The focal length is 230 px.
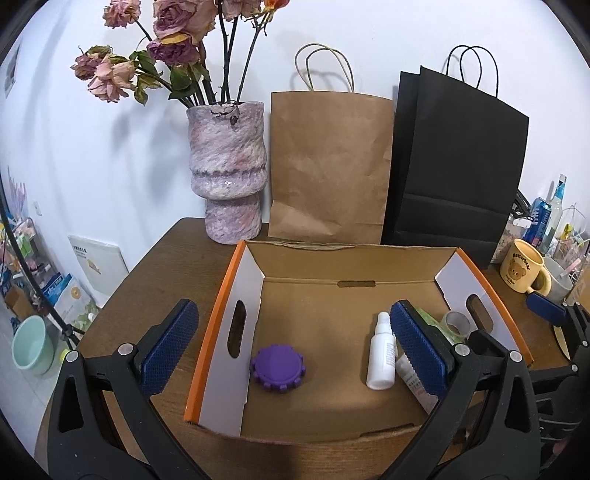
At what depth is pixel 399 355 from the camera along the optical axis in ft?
0.669

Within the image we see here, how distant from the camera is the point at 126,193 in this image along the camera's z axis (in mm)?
494

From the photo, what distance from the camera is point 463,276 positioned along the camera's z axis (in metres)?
0.261

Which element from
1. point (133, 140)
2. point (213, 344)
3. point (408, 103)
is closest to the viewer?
point (213, 344)

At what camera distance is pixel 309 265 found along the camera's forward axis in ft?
1.003

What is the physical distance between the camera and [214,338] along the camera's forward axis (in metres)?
0.164

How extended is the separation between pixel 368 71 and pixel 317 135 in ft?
0.527

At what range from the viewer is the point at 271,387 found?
0.585 feet

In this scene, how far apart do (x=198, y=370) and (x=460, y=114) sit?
0.432 meters

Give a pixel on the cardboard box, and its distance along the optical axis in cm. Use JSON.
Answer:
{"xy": [218, 332], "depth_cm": 17.2}

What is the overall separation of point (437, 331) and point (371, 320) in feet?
0.680

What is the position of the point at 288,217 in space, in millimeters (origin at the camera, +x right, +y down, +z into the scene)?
(-9, -29, 406)

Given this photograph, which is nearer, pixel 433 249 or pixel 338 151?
pixel 433 249

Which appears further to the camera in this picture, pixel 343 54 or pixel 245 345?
pixel 343 54

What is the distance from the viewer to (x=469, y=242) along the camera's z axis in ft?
1.073

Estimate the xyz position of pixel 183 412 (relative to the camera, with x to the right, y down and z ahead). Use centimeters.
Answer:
(-10.7, 17.3, 15.0)

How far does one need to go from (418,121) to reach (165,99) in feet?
1.574

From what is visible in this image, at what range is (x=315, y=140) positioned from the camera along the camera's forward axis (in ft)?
1.114
